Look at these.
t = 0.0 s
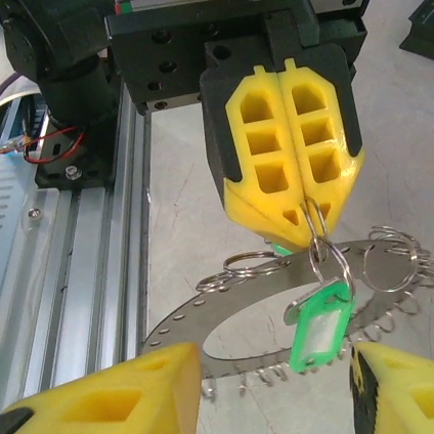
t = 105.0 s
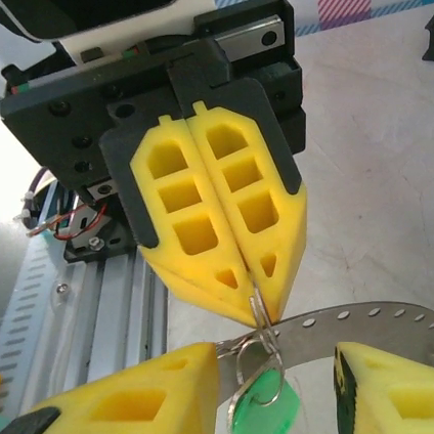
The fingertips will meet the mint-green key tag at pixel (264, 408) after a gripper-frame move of 0 cm left, 3 cm down and 1 cm forward.
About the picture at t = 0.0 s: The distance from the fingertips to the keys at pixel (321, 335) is 5 cm.
